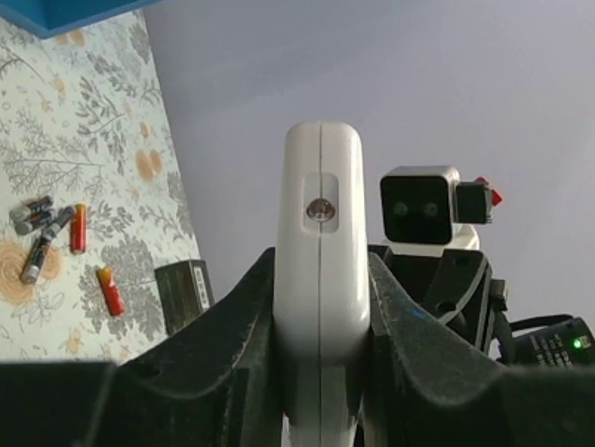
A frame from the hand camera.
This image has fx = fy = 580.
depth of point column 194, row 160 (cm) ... 82.9
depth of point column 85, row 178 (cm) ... 53.4
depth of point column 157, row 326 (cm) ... 60.0
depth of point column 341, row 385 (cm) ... 10.3
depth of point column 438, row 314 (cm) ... 25.0
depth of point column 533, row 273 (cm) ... 74.8
